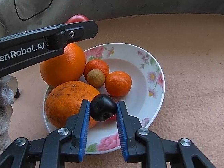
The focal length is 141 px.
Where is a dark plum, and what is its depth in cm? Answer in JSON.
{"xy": [103, 107], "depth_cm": 11.2}
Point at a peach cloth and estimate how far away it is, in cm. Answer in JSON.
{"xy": [203, 84], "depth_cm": 16.3}
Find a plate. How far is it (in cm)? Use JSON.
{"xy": [148, 89], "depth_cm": 17.2}
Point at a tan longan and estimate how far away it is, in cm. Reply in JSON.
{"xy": [96, 78], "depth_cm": 18.4}
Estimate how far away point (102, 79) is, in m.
0.184
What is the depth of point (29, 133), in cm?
19.8
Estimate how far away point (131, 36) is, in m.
0.282
